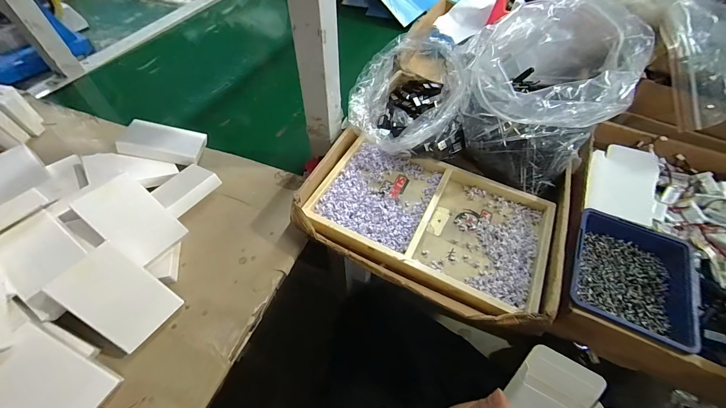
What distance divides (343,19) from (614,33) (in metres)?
0.717

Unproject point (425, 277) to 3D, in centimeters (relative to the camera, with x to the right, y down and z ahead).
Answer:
(7.9, 9.3, 38.9)

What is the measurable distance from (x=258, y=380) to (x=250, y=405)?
0.214 ft

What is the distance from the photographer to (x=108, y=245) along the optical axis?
0.340 metres

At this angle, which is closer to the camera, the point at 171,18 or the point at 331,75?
the point at 331,75

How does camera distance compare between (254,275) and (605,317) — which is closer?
(605,317)

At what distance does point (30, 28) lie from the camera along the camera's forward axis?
23.31 inches

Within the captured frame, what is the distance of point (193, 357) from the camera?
35.0 centimetres

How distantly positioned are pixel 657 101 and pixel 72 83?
1.143 metres

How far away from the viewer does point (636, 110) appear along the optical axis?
1.707 feet

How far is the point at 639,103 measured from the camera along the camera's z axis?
1.676 ft

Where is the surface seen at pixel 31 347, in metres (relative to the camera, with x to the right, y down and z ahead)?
(-0.328, 0.142, 0.302)

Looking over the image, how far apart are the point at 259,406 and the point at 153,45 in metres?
1.025

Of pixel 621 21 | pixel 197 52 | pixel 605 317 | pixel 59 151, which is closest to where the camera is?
pixel 605 317

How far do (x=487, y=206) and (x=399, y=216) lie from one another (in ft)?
0.460

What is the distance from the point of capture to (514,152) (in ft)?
1.464

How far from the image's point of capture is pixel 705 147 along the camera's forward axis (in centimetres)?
47.4

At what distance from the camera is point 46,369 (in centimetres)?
30.2

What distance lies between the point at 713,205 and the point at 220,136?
31.57 inches

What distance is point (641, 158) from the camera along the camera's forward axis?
1.596 feet

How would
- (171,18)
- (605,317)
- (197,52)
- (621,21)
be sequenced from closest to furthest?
(605,317) → (621,21) → (197,52) → (171,18)

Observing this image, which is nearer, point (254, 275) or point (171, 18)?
point (254, 275)

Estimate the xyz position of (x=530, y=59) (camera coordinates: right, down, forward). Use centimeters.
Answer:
(31.9, -27.6, 58.5)
